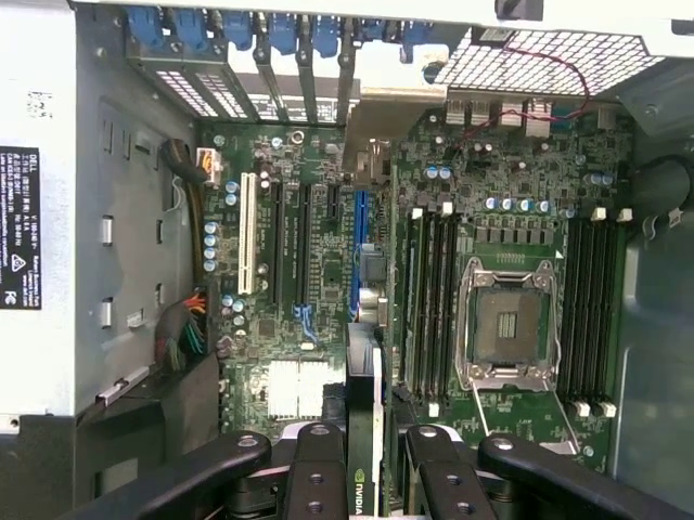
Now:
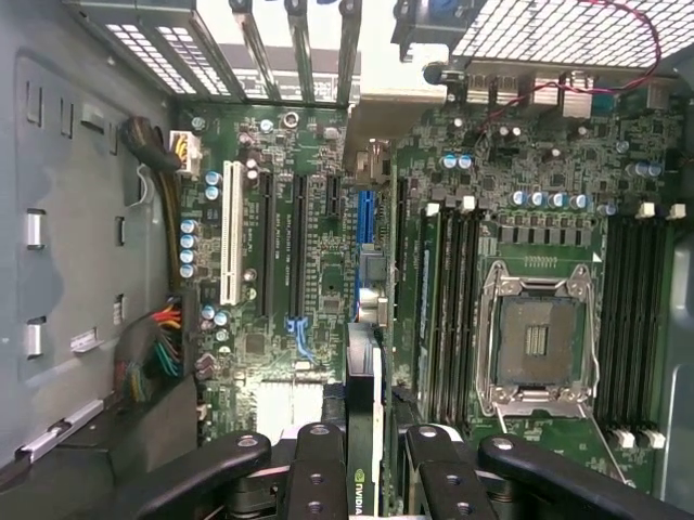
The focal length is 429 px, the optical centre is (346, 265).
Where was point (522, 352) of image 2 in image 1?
[495, 335]
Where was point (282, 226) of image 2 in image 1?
[290, 228]
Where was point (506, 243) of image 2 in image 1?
[481, 242]
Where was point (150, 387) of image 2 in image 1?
[184, 359]
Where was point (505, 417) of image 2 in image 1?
[480, 390]
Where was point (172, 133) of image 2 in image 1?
[199, 150]
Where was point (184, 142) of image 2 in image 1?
[209, 157]
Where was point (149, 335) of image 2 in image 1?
[182, 317]
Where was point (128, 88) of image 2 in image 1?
[166, 115]
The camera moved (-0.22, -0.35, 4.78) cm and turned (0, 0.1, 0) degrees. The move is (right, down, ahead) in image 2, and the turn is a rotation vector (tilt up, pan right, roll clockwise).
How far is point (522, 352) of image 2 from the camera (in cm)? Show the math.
Same point in image 1: (495, 335)
Lens distortion: small
With the camera's turn undone = (495, 335) rotated by (0, -0.1, 0) degrees = (494, 335)
Parallax in x = 494 - 522 = -28 px
Pixels from centre = 494 - 346 = 148 px
Depth = (focal length * move right - pixels from centre * move ahead) / parallax = (429 * (-0.22) - 148 * 4.78) / (-28) = (-94.38 - 707.44) / (-28) = -801.82 / (-28) = 28.6 cm
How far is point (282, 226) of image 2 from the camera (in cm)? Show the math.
Same point in image 1: (290, 228)
Lens distortion: small
With the camera's turn undone = (290, 228) rotated by (0, -0.1, 0) degrees = (289, 228)
Parallax in x = 289 - 282 = 7 px, too small to triangulate
Estimated depth ≈ 26.8 cm
